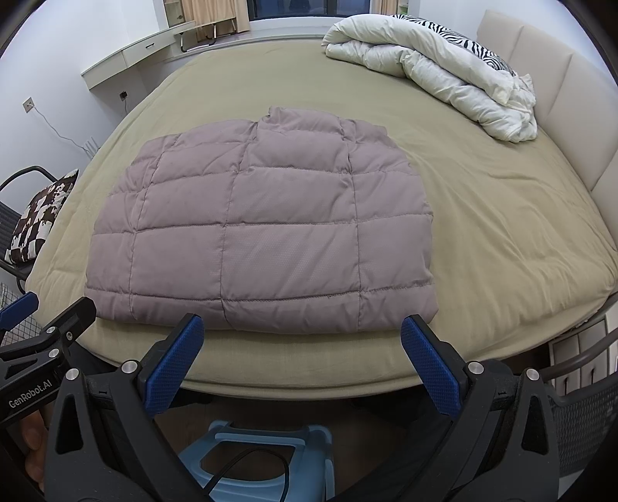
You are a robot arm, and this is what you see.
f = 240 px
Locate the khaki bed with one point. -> [482, 231]
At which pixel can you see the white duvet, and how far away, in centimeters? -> [437, 65], 54.5 cm
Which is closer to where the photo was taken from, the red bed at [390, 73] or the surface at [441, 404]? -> I don't see the red bed anywhere in the frame.
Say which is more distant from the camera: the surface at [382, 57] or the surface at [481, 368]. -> the surface at [382, 57]
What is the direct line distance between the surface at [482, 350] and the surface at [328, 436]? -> 55.7 cm
